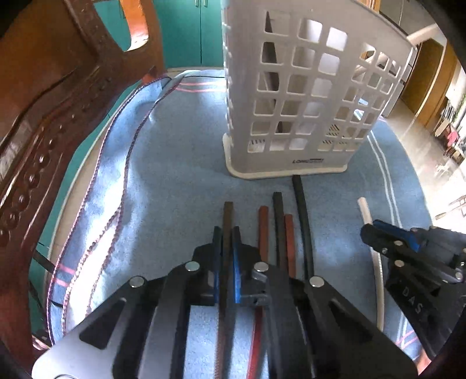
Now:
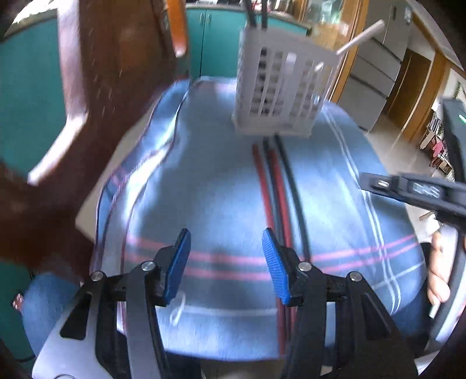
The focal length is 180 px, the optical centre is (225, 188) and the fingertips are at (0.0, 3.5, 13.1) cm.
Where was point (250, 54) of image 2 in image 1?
[244, 31]
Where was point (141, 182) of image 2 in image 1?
[83, 299]
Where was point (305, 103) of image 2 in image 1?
[351, 124]
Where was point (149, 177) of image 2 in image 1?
[91, 297]
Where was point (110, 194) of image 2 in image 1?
[57, 305]
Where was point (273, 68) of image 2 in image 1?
[297, 62]
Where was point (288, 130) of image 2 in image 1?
[315, 166]
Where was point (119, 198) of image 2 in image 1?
[67, 322]
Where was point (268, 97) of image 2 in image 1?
[286, 117]
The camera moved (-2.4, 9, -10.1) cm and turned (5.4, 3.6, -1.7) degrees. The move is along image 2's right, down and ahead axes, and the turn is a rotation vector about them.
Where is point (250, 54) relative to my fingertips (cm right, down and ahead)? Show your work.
Same point in image 1: (244, 31)
Lens distortion: too large to triangulate
Depth by eye ≈ 17.0 cm
Right of the camera ≈ 3.0 cm
Down from the camera ≈ -16.0 cm
From the fingertips = (right, down, depth) - fingertips = (3.0, -16.0, 17.0) - (0.0, 3.5, 13.1) = (3.0, -19.5, 3.9) cm
Is that point where the fingertips would close? no
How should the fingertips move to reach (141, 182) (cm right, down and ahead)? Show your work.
Same point in image 1: (83, 299)
Lens distortion: too large to triangulate
Depth by eye ≈ 16.9 cm
Right of the camera ≈ -8.5 cm
Down from the camera ≈ -0.7 cm
From the fingertips = (right, down, depth) - fingertips = (-8.5, -0.7, 16.9) - (0.0, 3.5, 13.1) = (-8.5, -4.2, 3.8) cm
Is that point where the fingertips would close? no
